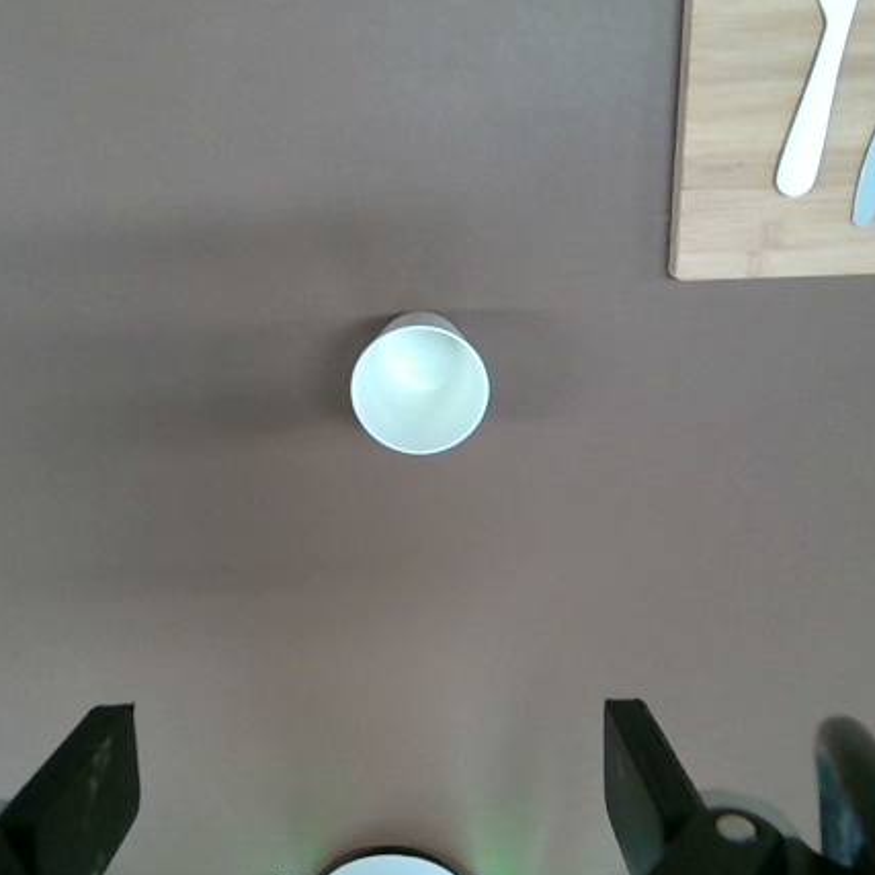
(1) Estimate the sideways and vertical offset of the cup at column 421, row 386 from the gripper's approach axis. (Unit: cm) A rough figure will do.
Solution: right: 1 centimetre; up: 5 centimetres
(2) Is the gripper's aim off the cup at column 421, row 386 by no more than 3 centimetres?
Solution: no
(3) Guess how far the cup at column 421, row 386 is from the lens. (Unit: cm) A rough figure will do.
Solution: roughly 48 centimetres
